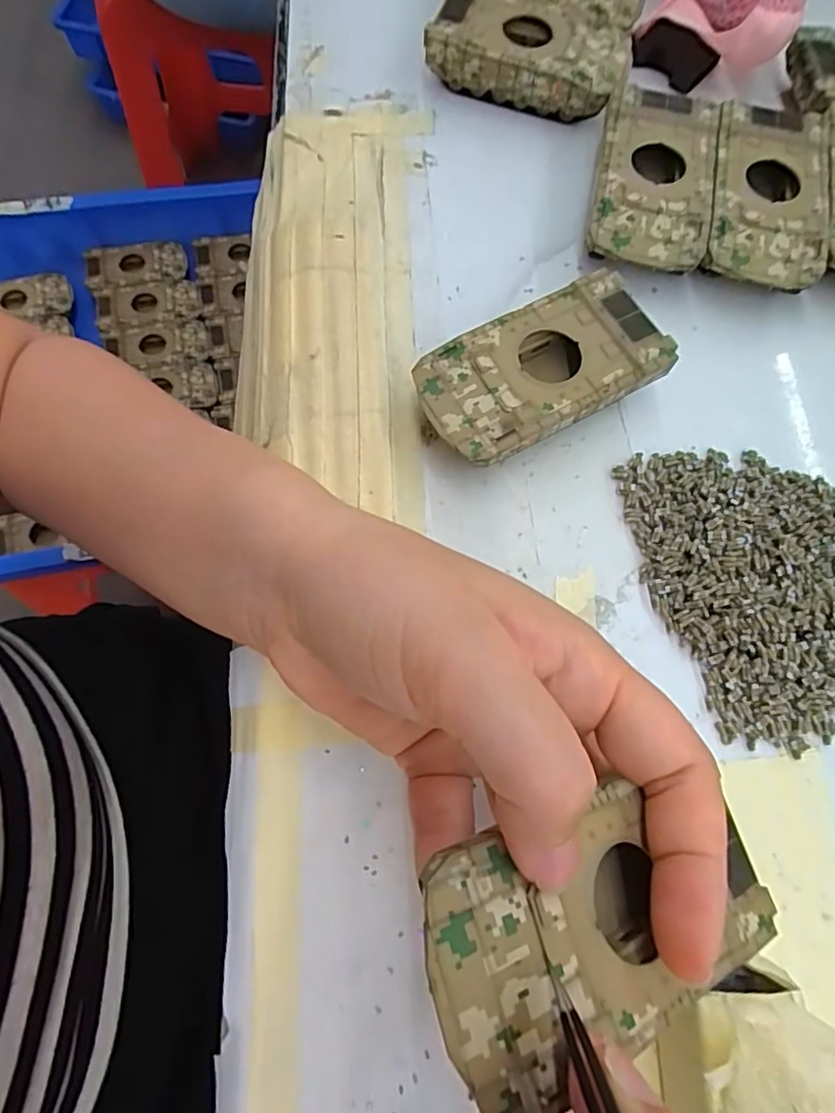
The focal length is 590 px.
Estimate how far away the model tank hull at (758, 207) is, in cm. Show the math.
Opposite edges: (770, 109), (770, 289)
Real span: about 8.2 cm
Span in pixels = 289 - 109 = 180 px
Depth = focal length * real span / span in pixels = 590 * 8.2 / 180 = 26.9 cm
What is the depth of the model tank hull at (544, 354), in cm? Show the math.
Opposite edges: (429, 426), (645, 314)
Real span: about 9.8 cm
Span in pixels = sqrt((645 - 429)^2 + (426 - 314)^2) = 243 px
Depth = focal length * real span / span in pixels = 590 * 9.8 / 243 = 23.8 cm
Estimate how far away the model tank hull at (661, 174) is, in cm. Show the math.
Opposite edges: (671, 91), (641, 266)
Real span: about 8.1 cm
Span in pixels = sqrt((671 - 641)^2 + (266 - 91)^2) = 178 px
Depth = focal length * real span / span in pixels = 590 * 8.1 / 178 = 26.8 cm
